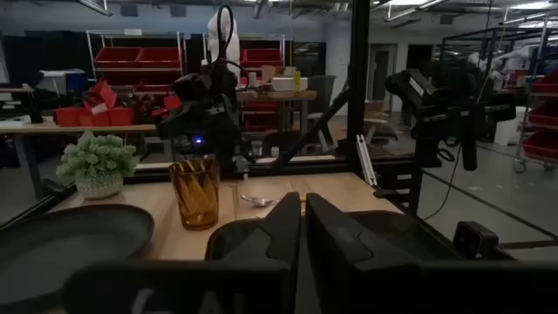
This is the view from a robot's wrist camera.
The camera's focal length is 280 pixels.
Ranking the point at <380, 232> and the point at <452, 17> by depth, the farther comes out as the point at <452, 17>.
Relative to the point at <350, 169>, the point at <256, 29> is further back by 416 centimetres.
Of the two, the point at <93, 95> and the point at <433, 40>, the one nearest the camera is the point at <93, 95>.
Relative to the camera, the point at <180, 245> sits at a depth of 48 centimetres.
